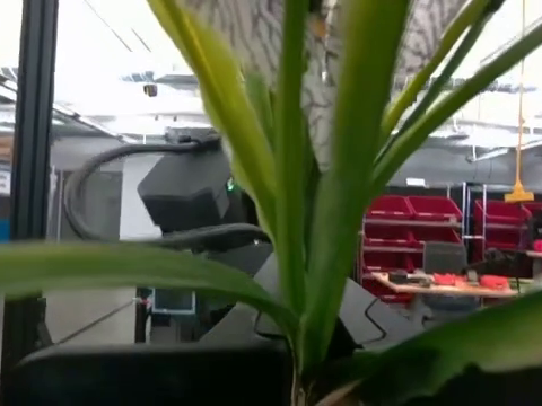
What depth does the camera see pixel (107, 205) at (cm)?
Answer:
I'd say 463.7 centimeters.
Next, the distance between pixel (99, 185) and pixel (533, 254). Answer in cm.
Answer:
Somewhere around 496.0 centimeters.
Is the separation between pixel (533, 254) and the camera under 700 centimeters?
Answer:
yes
